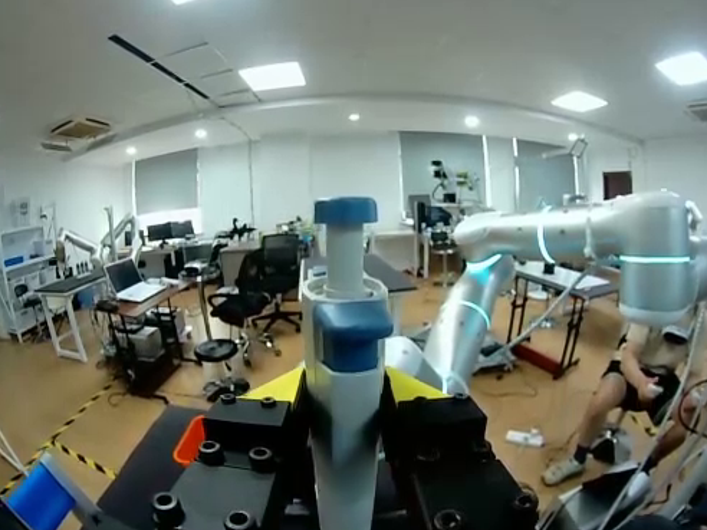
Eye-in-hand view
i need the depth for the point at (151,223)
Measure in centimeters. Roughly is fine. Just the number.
482
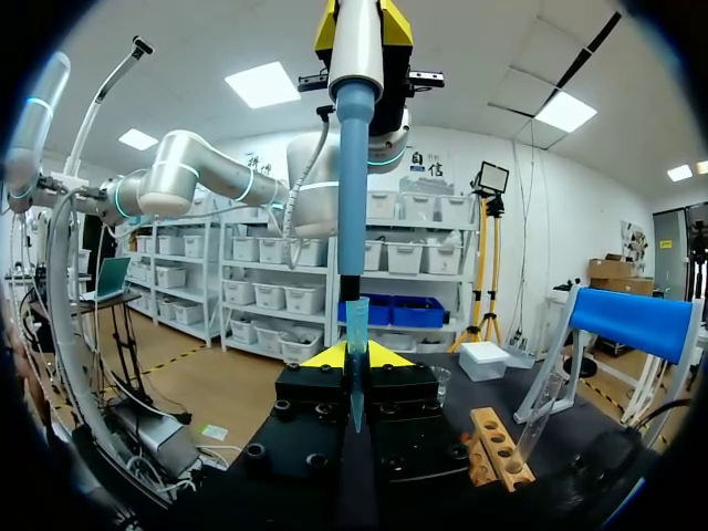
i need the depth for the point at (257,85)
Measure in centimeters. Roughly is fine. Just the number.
159
